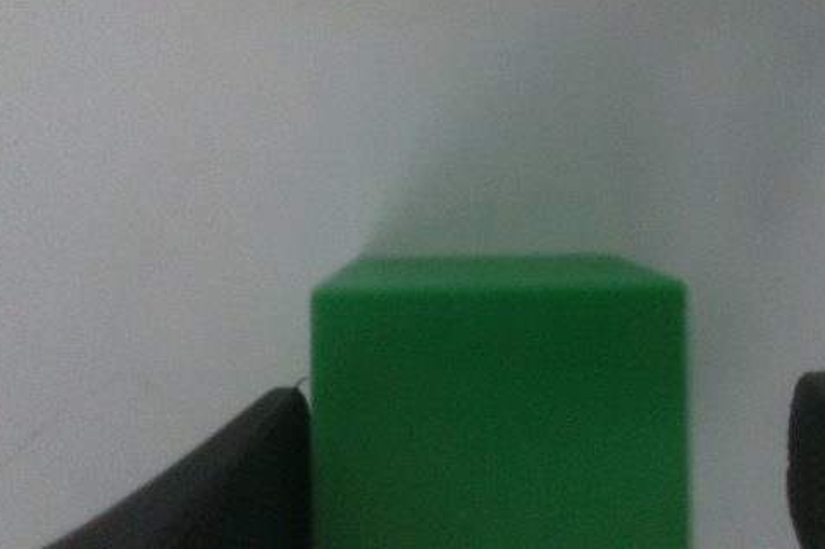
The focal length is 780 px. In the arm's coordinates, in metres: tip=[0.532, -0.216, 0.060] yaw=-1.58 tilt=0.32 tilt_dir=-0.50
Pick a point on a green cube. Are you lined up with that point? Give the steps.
Green cube: at (498, 398)
Spot straight below the gripper: (551, 442)
Offset right in the picture ≈ -0.009 m
Offset up in the picture ≈ 0.010 m
Picture right, in the arm's axes = (cos(yaw), sin(yaw)) = (cos(-1.58), sin(-1.58)) = (-0.009, -1.000)
Picture up, in the arm's axes = (-sin(yaw), cos(yaw)) = (1.000, -0.009)
Move = offset right × picture right + offset up × picture up = -0.009 × (-0.009, -1.000) + 0.010 × (1.000, -0.009) = (0.010, 0.009) m
Target = tip + move = (0.532, -0.216) + (0.010, 0.009) = (0.542, -0.207) m
Length of the move = √(0.010² + 0.009²) = 0.013 m
Lined up (within 0.02 m)? 0.013 < 0.02, so yes
